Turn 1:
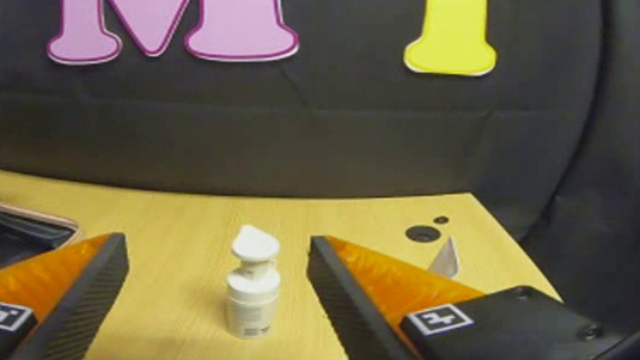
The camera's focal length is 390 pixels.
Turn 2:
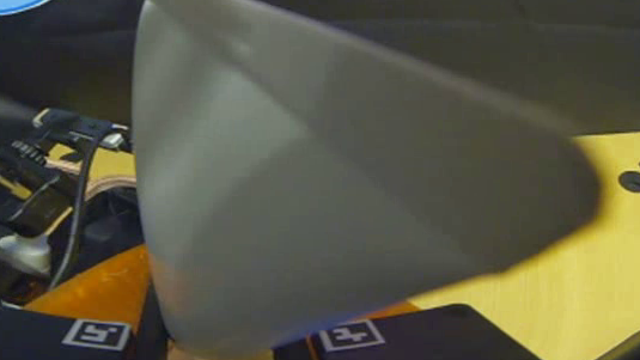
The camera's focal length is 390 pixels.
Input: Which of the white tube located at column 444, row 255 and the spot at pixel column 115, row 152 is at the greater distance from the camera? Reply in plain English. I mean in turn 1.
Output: Between the white tube located at column 444, row 255 and the spot at pixel column 115, row 152, the greater distance from the camera belongs to the spot at pixel column 115, row 152.
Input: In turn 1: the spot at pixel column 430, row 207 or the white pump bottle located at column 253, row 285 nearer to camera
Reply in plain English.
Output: Of the spot at pixel column 430, row 207 and the white pump bottle located at column 253, row 285, the lower depth value goes to the white pump bottle located at column 253, row 285.
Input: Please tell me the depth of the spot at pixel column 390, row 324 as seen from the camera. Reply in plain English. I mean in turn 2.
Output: Relative to the camera, the spot at pixel column 390, row 324 sits at a depth of 3.6 inches.
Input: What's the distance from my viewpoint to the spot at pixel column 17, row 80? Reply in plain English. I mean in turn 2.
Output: From the lens, the spot at pixel column 17, row 80 is about 18.7 inches away.
